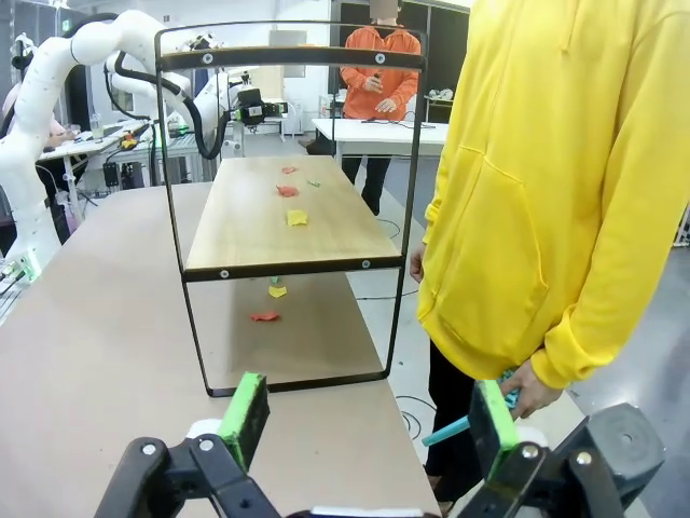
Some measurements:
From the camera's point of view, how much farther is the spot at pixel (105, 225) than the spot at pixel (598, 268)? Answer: 62.2 centimeters
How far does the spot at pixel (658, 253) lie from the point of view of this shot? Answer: 29.3 centimeters
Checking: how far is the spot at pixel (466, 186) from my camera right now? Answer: 50.0 centimeters
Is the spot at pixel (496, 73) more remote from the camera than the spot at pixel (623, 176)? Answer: yes
